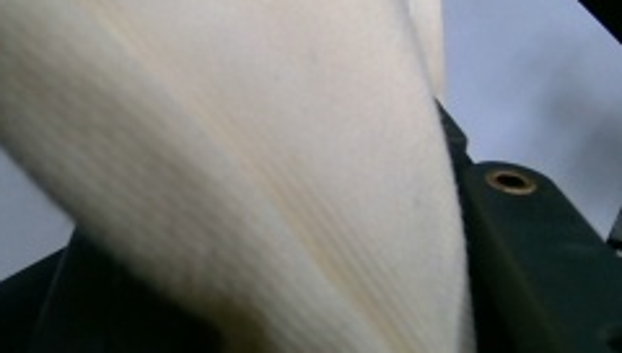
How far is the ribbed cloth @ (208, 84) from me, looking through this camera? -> 0.059 metres
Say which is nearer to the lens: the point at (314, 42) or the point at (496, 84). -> the point at (314, 42)
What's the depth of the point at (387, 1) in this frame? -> 0.076 metres
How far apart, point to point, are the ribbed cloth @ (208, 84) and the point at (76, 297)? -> 0.028 metres
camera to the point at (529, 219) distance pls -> 0.077 metres
